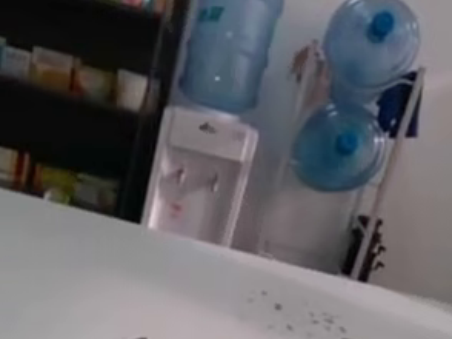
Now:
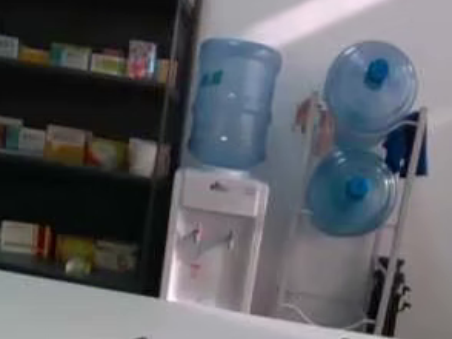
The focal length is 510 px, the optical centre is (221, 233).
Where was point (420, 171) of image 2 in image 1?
[410, 133]
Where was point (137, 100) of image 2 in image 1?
[129, 30]
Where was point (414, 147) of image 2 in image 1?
[407, 107]
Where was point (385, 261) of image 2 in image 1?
[364, 219]
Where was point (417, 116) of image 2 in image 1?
[414, 76]
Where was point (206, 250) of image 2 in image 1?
[189, 192]
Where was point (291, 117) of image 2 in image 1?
[287, 64]
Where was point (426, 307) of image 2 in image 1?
[400, 265]
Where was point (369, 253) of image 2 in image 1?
[350, 211]
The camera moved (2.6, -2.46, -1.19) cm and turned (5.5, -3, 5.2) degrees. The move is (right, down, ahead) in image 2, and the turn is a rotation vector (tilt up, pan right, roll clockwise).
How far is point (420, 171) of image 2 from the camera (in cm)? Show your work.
Match in image 1: (410, 133)
Lens distortion: small
With the camera's turn undone = (410, 133) rotated by (-5.5, 3, -5.2) degrees = (430, 164)
Parallax in x = 430 - 420 = 10 px
Pixels from centre = 430 - 221 = 209 px
Depth = (focal length * move right - pixels from centre * move ahead) / parallax = (510 * 2.6 - 209 * (-1.19)) / 10 = (1326 - (-248.71)) / 10 = 1574.71 / 10 = 157.5 cm
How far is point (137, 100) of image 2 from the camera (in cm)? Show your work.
Match in image 1: (129, 30)
Lens distortion: small
With the camera's turn undone = (129, 30) rotated by (-5.5, 3, -5.2) degrees = (144, 94)
Parallax in x = 144 - 137 = 7 px, too small to triangulate
Depth ≈ 189.5 cm
